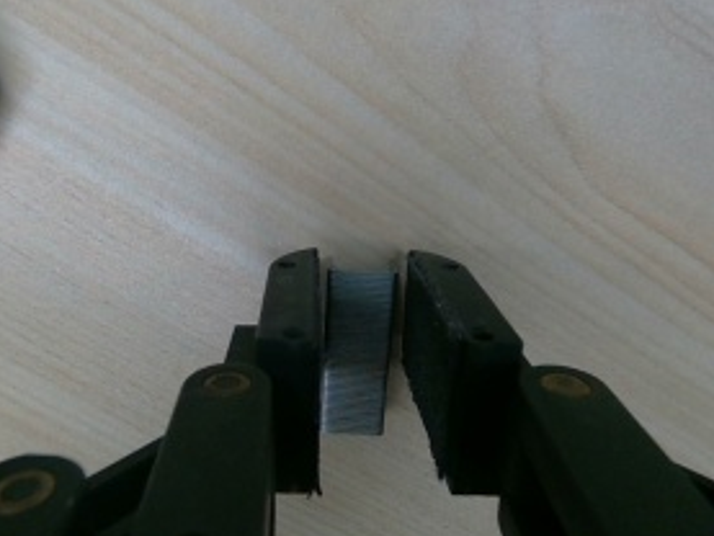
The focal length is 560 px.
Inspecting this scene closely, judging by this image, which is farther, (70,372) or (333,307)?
(70,372)

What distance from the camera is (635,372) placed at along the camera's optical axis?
123 mm

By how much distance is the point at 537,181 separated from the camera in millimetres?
111

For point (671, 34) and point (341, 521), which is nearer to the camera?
point (671, 34)

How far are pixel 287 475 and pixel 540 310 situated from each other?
6.5 centimetres

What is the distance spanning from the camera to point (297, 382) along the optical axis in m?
0.07

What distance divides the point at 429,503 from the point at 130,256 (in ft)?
0.28

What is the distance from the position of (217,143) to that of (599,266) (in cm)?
7.9

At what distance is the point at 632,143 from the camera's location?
10.9 centimetres

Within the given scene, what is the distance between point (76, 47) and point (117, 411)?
0.08 meters

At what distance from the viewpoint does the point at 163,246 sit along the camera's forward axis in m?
0.11

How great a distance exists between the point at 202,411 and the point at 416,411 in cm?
6.8

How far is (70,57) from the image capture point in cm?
10.0

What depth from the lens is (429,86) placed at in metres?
0.10

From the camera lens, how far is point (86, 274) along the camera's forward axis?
111mm

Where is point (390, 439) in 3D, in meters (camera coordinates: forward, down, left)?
(0.124, 0.038, -0.007)

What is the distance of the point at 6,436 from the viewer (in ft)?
0.40

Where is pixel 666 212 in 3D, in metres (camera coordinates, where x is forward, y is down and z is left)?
(0.114, -0.011, -0.060)

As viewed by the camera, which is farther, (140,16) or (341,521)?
(341,521)

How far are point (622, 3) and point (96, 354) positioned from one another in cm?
12.3

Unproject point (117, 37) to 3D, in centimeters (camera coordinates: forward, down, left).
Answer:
(10.0, -4.3, 4.4)
